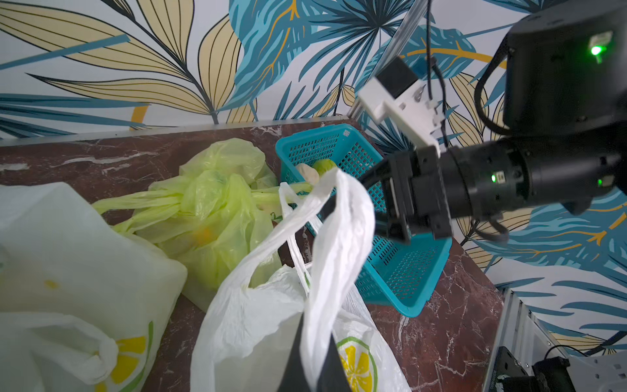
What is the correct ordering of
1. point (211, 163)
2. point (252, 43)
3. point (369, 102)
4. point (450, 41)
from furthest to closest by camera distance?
point (450, 41), point (252, 43), point (211, 163), point (369, 102)

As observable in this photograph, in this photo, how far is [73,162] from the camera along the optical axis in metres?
0.332

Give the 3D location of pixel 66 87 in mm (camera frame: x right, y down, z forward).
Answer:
(-367, -150, 326)

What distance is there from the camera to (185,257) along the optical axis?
0.271m

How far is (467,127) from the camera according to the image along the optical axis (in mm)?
628

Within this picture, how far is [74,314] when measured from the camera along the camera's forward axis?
19.1 centimetres

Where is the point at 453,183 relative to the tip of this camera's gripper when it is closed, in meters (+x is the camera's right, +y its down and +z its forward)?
(0.112, -0.059, 0.080)

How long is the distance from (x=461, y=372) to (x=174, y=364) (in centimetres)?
49.7

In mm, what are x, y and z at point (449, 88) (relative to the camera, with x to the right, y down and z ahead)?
(397, -292, 640)

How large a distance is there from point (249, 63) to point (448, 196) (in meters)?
0.470

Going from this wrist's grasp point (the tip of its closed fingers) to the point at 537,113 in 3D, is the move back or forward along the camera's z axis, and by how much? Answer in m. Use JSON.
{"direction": "forward", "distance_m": 0.047}

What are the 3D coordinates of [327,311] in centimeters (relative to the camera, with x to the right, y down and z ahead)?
(0.5, 4.0, 8.0)

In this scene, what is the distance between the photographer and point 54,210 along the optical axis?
17.9 centimetres

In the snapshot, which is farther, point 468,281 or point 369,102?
point 468,281

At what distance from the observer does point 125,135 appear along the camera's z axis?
1.304 feet

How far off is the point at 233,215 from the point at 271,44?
1.285ft

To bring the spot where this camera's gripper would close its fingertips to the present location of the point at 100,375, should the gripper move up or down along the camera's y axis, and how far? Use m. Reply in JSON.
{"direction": "down", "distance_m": 0.098}

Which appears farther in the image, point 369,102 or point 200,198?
point 200,198

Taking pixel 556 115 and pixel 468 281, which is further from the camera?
pixel 468 281

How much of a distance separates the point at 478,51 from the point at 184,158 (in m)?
0.756

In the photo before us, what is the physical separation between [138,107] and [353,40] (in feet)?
1.776

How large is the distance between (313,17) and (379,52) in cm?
32.3

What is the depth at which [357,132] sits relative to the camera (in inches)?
21.65

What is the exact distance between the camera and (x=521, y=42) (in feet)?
0.443

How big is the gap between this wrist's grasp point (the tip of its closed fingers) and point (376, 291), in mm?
274

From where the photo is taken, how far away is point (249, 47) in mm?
449

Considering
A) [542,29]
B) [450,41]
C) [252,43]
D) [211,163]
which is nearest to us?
[542,29]
